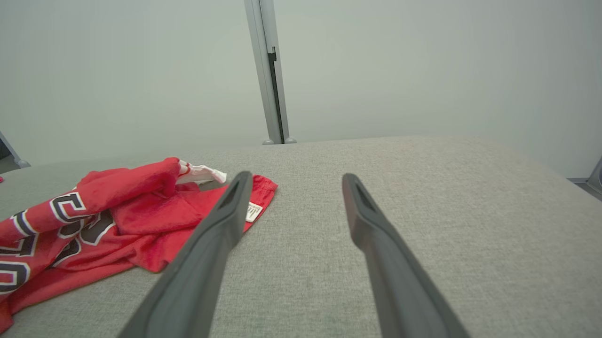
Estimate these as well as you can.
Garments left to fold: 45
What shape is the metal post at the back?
It is long, straight and narrow.
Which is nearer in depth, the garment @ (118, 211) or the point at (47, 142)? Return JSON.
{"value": "garment @ (118, 211)"}
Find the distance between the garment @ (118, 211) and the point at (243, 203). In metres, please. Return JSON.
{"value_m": 0.186}
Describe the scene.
A crumpled red cloth with black and white patterns lies on the left of a plain greyish surface. Two dark gripper fingers reach in from the bottom of the view. Behind the surface is a pale wall or panel with an upright metal post.
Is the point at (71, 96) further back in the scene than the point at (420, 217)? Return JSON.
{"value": true}
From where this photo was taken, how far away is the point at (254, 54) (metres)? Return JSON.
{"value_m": 0.591}
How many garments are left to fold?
45 garments
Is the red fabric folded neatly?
No, it is crumpled in a loose heap.
